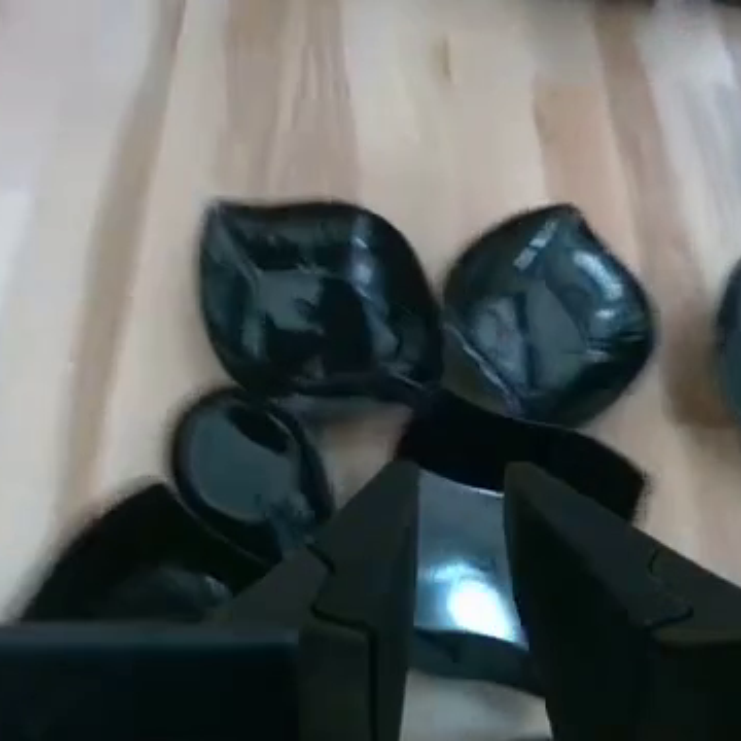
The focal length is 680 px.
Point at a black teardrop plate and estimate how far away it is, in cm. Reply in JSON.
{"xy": [546, 305], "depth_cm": 26.8}
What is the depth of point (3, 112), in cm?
28.0
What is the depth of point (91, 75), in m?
0.30
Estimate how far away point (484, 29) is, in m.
0.36
